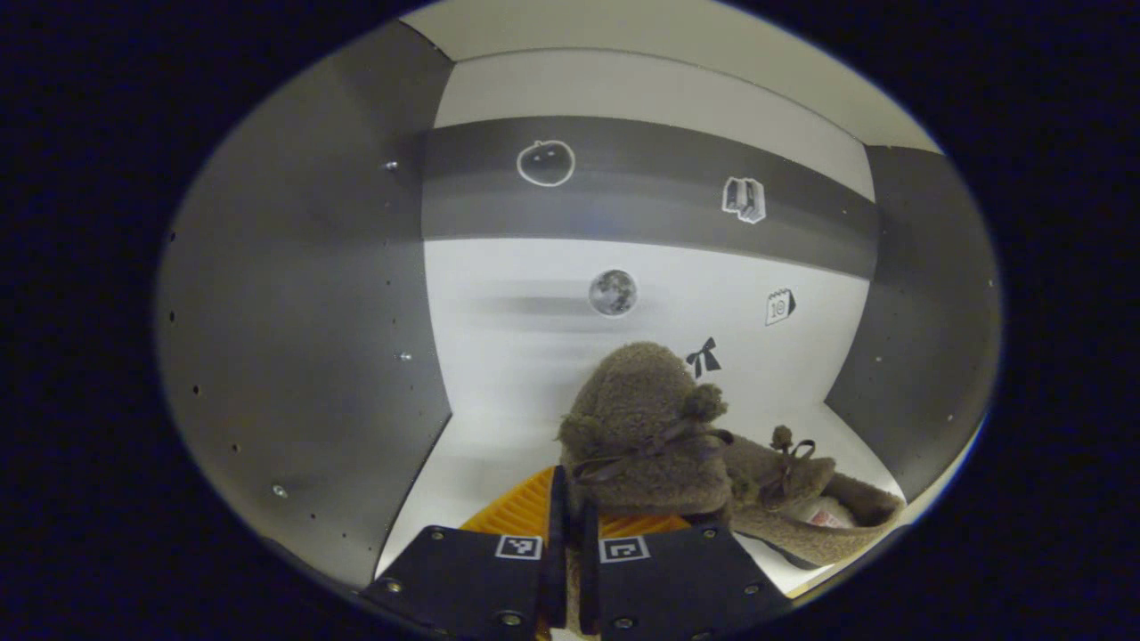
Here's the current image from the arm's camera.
In a selfie-style mirrored version of this photo, is the calendar on the left side?
A. yes
B. no
A
Does dragging the calendar rightward take it away from the middle of the image?
A. no
B. yes
B
